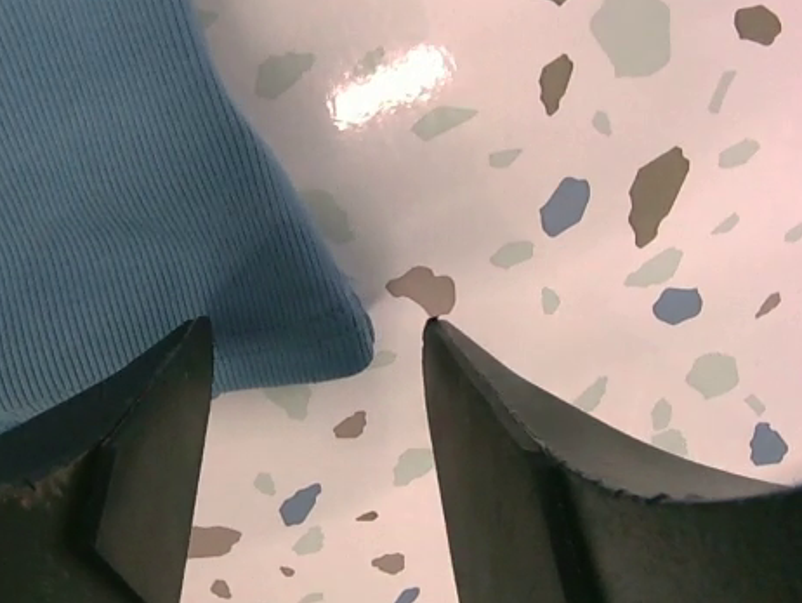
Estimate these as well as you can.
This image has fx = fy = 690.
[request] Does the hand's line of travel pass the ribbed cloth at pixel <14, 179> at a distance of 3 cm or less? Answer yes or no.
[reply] No.
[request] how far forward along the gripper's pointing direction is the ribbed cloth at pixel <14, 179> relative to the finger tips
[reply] 2 cm forward.
